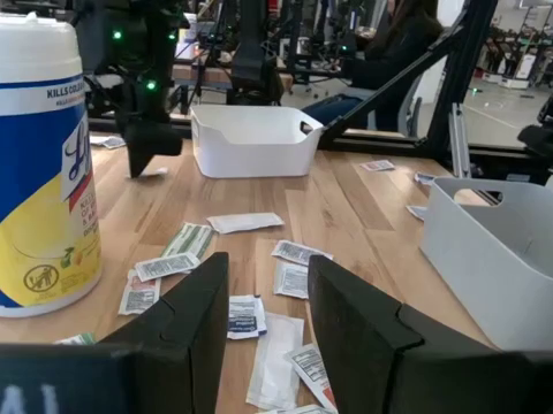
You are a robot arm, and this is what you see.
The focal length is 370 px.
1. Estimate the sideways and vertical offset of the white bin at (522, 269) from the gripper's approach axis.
right by 19.4 centimeters / down by 7.8 centimeters
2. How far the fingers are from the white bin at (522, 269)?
25.4 centimeters
